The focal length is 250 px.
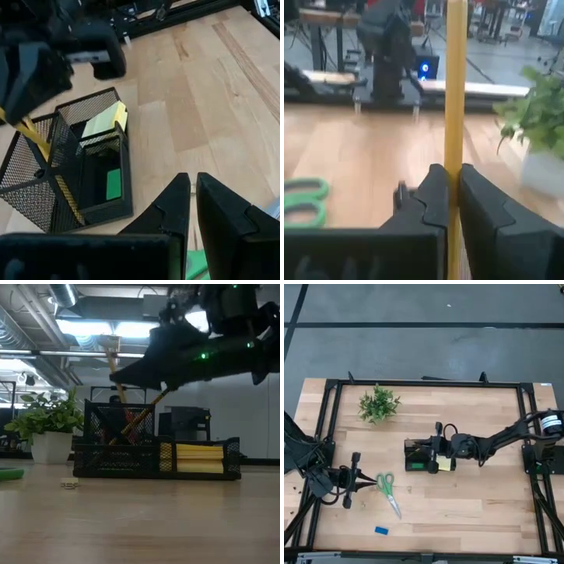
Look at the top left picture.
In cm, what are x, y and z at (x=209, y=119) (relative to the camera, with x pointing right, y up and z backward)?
(10.2, 3.0, -36.1)

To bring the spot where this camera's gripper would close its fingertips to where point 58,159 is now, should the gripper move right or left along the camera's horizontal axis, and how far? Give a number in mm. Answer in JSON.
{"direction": "left", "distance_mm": 104}

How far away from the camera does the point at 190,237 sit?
0.815 ft

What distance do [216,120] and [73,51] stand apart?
0.209 m

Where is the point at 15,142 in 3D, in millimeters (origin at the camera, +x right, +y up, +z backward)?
(-135, -2, -287)

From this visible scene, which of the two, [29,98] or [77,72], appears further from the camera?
[77,72]

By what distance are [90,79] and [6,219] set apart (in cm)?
33.5

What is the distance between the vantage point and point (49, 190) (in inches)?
10.32

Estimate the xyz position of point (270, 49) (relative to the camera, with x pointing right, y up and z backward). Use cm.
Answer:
(23.8, 16.6, -43.9)

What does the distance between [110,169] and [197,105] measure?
0.549 feet

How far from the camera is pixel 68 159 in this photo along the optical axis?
291 millimetres

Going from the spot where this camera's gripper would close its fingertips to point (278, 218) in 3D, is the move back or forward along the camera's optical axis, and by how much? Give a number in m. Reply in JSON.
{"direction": "forward", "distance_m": 0.124}

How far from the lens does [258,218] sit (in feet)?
0.212

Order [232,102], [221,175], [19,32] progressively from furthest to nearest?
[232,102] > [221,175] > [19,32]

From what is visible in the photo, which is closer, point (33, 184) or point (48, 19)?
point (33, 184)

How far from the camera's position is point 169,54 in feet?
1.775

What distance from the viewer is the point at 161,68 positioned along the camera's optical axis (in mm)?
511

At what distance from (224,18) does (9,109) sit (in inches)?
21.53

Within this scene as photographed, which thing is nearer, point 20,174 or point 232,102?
point 20,174

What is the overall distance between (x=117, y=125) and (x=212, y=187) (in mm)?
259

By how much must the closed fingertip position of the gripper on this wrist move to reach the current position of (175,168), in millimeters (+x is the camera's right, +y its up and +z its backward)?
(25, -16, -210)

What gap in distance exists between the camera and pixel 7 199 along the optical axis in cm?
24.4

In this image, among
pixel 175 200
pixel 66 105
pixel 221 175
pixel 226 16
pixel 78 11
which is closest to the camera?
pixel 175 200

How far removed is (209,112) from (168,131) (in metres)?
0.069

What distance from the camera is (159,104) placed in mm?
427

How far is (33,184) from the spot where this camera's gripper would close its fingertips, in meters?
0.176

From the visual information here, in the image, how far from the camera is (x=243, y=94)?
1.231 ft
